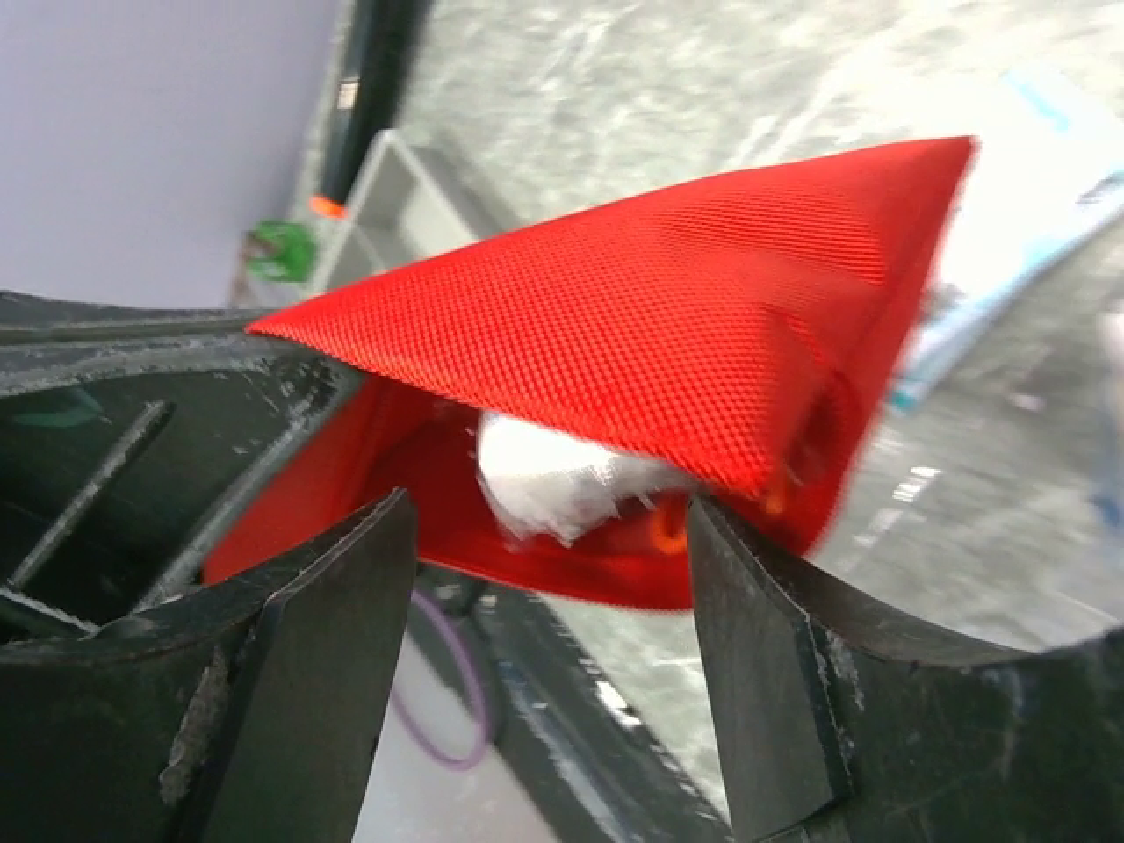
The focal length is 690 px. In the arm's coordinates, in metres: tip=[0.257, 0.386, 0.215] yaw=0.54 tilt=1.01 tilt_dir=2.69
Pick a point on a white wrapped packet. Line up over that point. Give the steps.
White wrapped packet: at (562, 483)
Where the gripper would land: (572, 498)
Gap right in the picture ≈ -0.001 m
Gap up in the picture ≈ 0.004 m
Picture right, in the arm's axes = (cos(yaw), sin(yaw)) = (cos(0.54), sin(0.54)) = (0.858, 0.514)
Picture up, in the arm's axes = (-sin(yaw), cos(yaw)) = (-0.514, 0.858)
Move = gap right × picture right + gap up × picture up = -0.001 × (0.858, 0.514) + 0.004 × (-0.514, 0.858) = (-0.003, 0.003) m
New position = tip + move = (0.257, 0.386) + (-0.003, 0.003) = (0.254, 0.389) m
Length of the move = √((-0.003)² + 0.003²) = 0.004 m
Lined up before moving (within 0.02 m)? 0.004 < 0.02, so yes
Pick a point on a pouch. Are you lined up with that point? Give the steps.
Pouch: at (668, 336)
Where the gripper would land: (572, 498)
Gap right in the picture ≈ 0.048 m
Gap up in the picture ≈ 0.034 m
Picture right, in the arm's axes = (cos(yaw), sin(yaw)) = (cos(0.54), sin(0.54)) = (0.858, 0.514)
Picture up, in the arm's axes = (-sin(yaw), cos(yaw)) = (-0.514, 0.858)
Move = gap right × picture right + gap up × picture up = 0.048 × (0.858, 0.514) + 0.034 × (-0.514, 0.858) = (0.024, 0.054) m
New position = tip + move = (0.257, 0.386) + (0.024, 0.054) = (0.281, 0.440) m
Length of the move = √(0.024² + 0.054²) = 0.059 m
Lined up (within 0.02 m)? 0.059 ≥ 0.02, so no
